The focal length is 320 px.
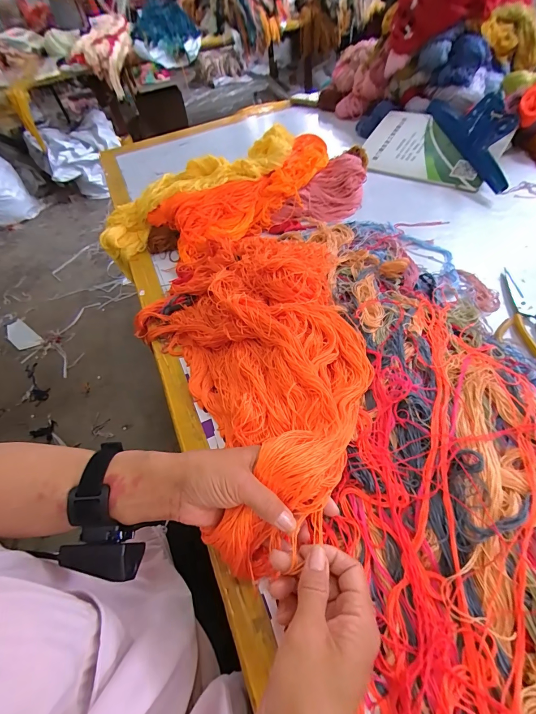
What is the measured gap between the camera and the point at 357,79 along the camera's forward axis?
101.8cm

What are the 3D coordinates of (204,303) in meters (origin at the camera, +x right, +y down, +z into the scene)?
(-0.099, -0.084, 0.493)

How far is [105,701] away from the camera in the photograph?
0.633 feet

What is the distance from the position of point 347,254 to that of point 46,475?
0.493 meters

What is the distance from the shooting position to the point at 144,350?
1428 millimetres

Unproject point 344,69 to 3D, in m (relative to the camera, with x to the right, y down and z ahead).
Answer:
(0.259, -0.972, 1.071)

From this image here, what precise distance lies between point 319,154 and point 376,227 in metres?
0.228

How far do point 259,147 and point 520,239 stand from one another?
0.537 metres

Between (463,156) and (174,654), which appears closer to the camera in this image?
(174,654)

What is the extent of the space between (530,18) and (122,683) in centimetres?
143.7

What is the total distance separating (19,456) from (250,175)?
0.604 meters

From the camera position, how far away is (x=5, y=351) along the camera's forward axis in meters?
1.593

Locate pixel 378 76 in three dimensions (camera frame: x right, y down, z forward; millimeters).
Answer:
(325, -822, 930)

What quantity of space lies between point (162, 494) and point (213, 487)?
4.8 cm

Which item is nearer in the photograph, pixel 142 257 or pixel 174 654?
pixel 174 654

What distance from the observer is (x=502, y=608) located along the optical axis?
263mm

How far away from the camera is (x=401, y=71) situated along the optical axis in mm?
880

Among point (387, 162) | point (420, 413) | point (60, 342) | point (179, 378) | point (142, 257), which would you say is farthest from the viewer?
point (60, 342)

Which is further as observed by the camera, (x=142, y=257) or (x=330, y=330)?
(x=142, y=257)

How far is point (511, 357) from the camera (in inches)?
15.86

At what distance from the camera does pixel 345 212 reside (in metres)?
0.686

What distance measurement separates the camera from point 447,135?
0.768 meters

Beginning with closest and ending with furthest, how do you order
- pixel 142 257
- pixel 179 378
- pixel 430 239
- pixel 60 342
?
pixel 179 378 → pixel 430 239 → pixel 142 257 → pixel 60 342
